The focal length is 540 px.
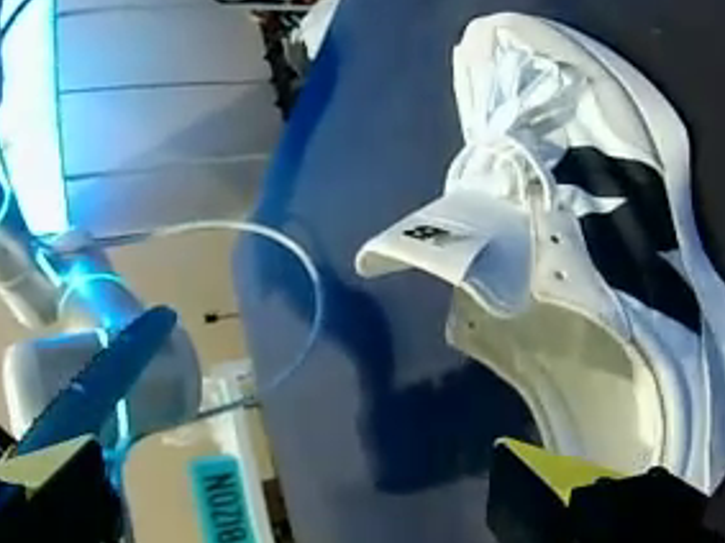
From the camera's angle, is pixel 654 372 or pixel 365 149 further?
pixel 365 149

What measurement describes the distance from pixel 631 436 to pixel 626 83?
0.549 ft

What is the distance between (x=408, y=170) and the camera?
0.478 m

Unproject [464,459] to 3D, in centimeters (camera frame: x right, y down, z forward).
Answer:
(9.3, 16.5, 45.2)

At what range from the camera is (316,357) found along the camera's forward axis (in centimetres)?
75.7

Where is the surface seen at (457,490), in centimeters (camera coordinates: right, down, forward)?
(9.1, 20.2, 46.9)

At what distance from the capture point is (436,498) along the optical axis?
50.3 cm

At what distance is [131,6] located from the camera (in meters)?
2.474

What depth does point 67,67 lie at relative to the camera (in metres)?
2.227

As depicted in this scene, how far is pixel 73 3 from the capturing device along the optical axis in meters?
2.408

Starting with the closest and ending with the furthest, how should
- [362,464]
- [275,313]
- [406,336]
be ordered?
[406,336] → [362,464] → [275,313]

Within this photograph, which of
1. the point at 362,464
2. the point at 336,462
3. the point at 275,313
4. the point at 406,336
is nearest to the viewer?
the point at 406,336

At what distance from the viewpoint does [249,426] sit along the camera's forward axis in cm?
192.1

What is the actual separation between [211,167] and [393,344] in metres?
2.032

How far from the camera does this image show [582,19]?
0.905 feet

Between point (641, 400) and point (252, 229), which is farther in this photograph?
point (252, 229)

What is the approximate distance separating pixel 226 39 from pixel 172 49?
0.315 metres

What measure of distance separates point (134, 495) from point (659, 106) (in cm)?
242.5

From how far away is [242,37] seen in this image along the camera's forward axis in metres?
2.720

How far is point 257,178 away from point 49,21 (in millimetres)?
1186

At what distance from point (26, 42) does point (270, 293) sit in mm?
1498

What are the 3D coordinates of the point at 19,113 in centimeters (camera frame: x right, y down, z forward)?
(-124.3, -57.1, 163.0)

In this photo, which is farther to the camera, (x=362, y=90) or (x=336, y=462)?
(x=336, y=462)
